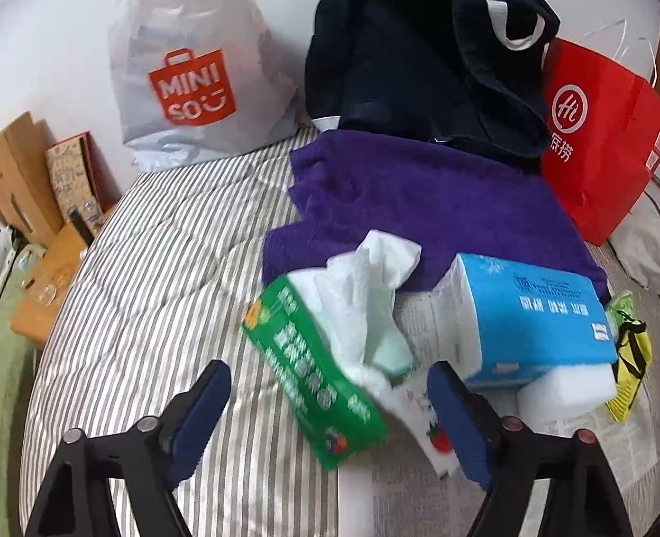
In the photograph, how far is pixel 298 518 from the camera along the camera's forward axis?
0.406 ft

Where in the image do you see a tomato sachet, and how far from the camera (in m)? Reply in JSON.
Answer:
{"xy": [434, 431], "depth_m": 0.136}

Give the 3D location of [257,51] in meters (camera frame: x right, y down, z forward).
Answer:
(-0.078, -0.240, 0.247)

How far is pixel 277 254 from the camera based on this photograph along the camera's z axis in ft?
0.704

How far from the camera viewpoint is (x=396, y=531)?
0.386 ft

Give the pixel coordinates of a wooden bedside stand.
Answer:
[50, 279]

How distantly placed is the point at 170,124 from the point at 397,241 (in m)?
0.300

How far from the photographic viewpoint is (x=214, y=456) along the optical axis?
14.5 centimetres

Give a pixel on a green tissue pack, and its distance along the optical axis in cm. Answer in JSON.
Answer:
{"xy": [306, 374], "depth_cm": 16.7}

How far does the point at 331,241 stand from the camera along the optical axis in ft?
0.704

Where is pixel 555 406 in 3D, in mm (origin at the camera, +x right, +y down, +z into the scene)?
(150, 88, 132)

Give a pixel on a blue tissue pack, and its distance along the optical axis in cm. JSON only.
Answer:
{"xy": [533, 317], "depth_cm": 15.7}

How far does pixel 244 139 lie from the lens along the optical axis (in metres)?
0.340

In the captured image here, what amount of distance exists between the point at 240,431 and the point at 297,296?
97 millimetres

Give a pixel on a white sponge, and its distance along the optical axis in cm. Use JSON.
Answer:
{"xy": [566, 389], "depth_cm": 13.2}

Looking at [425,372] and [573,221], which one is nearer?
[425,372]

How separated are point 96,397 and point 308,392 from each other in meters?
0.171

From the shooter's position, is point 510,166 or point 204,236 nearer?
point 204,236

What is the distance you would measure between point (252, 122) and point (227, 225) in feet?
0.488

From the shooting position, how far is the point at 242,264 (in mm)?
246

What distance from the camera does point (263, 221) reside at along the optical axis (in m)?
0.280

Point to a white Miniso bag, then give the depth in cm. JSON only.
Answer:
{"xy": [192, 75], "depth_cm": 22.7}
